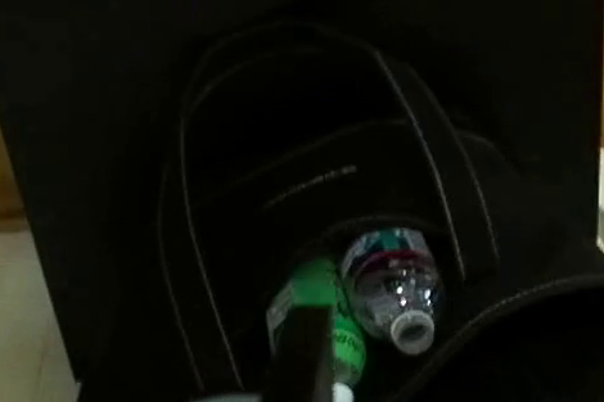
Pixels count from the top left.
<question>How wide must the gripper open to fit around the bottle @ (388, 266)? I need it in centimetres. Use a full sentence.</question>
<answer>The bottle @ (388, 266) is roughly 6.7 centimetres across.</answer>
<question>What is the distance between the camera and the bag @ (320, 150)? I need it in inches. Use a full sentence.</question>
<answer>Looking through the camera, the bag @ (320, 150) is about 32.1 inches away.</answer>
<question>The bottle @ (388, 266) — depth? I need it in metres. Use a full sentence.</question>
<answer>The bottle @ (388, 266) is at a depth of 0.646 metres.</answer>
